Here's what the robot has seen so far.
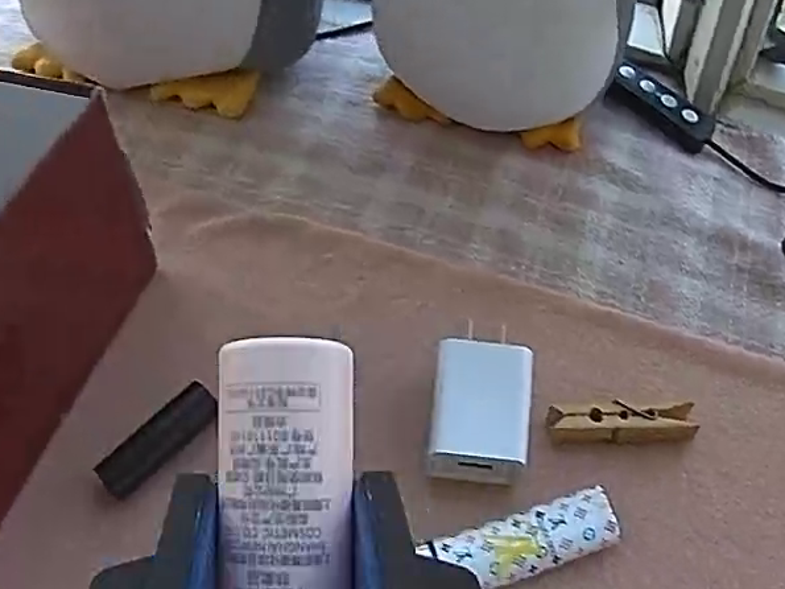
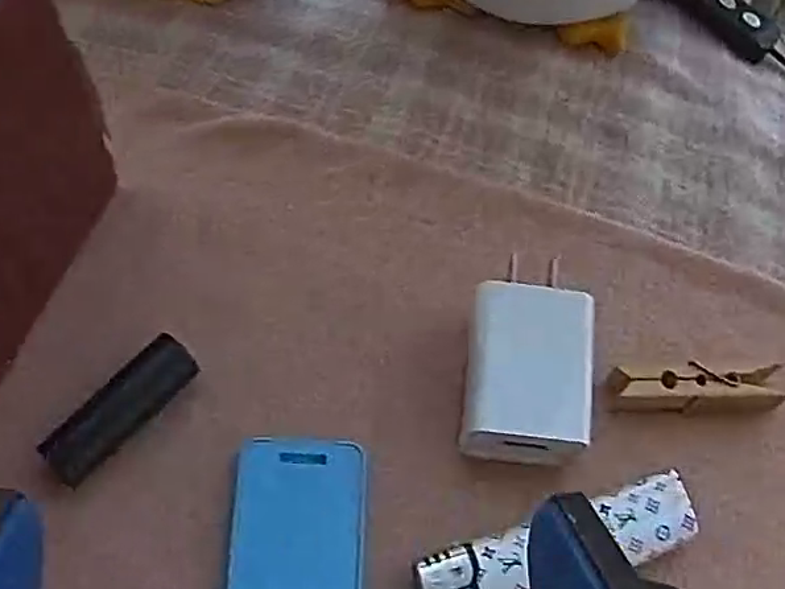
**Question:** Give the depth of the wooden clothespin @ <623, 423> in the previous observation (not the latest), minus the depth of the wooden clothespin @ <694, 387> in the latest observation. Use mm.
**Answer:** 61 mm

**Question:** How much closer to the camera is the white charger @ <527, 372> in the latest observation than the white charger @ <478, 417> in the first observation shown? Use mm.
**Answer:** 62 mm

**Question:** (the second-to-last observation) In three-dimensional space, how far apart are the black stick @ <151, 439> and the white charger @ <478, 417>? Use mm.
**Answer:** Approx. 118 mm

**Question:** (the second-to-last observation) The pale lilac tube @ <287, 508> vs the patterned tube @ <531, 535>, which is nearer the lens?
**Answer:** The pale lilac tube

